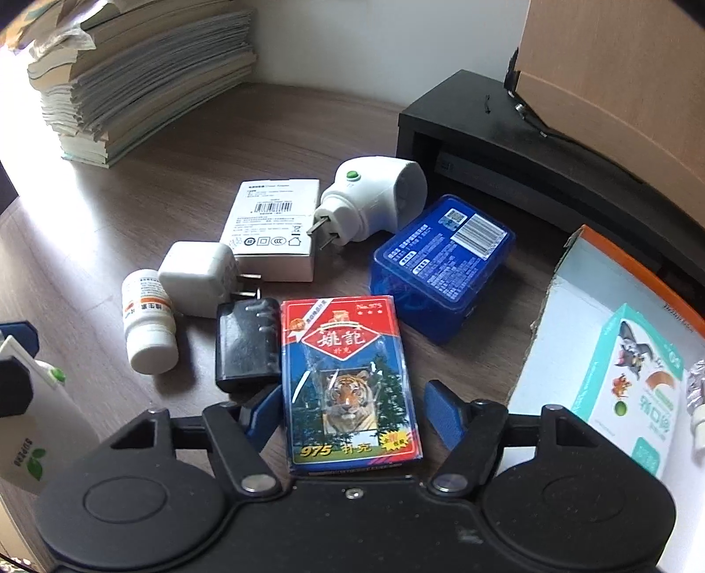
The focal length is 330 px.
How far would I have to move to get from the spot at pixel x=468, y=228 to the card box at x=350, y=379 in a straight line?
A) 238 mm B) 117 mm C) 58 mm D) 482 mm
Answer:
B
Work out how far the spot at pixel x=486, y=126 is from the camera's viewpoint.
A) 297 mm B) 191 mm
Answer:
B
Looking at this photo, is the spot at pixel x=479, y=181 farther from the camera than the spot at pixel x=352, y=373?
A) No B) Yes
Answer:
B
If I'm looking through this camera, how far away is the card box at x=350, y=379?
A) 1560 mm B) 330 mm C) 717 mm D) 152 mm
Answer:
D
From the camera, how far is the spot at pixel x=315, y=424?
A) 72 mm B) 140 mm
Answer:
B
